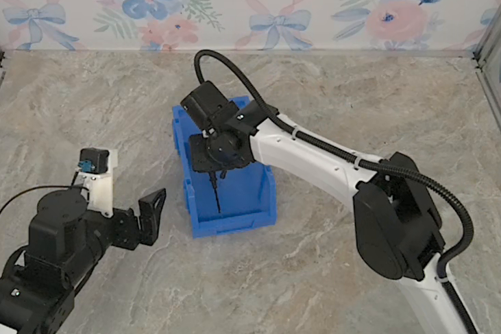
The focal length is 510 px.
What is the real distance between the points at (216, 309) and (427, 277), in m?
0.38
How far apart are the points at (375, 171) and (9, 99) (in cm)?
85.2
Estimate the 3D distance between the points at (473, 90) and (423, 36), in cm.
17.2
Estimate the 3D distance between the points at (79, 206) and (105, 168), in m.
0.10
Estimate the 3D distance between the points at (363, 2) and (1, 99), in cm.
84.4
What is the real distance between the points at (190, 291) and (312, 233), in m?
0.25
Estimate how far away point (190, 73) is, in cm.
119.5
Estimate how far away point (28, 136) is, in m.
1.08
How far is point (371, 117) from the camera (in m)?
1.11
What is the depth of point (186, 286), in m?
0.88
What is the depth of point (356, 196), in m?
0.58
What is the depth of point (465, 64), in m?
1.21
